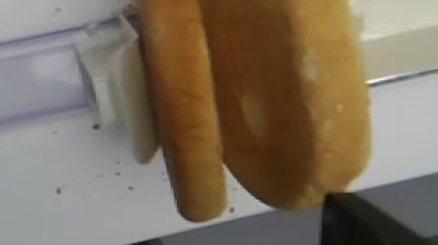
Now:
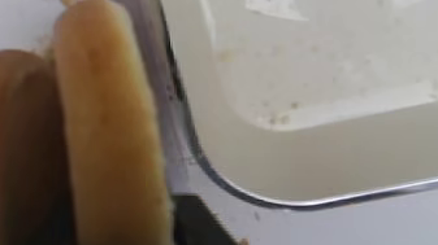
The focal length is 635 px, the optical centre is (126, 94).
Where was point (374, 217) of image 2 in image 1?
hidden
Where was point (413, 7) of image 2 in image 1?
out of view
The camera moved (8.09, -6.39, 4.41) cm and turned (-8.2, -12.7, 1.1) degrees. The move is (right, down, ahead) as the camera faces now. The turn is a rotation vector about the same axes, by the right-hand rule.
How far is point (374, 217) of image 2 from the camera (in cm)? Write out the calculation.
Same point in image 1: hidden, so can't triangulate
Depth by eye ≈ 20.2 cm
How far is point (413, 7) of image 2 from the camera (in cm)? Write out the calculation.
Same point in image 1: out of view, so can't triangulate
Depth by eye ≈ 16.8 cm
